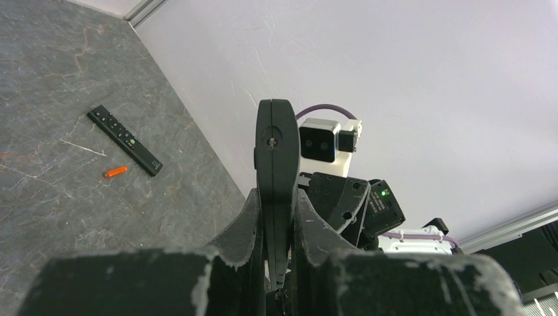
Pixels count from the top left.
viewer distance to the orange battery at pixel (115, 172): 45.7 centimetres.
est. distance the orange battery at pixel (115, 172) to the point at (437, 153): 74.4 centimetres.
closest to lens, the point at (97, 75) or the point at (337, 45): The point at (97, 75).
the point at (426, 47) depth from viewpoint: 69.6 centimetres.
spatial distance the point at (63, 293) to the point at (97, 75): 63.3 centimetres.
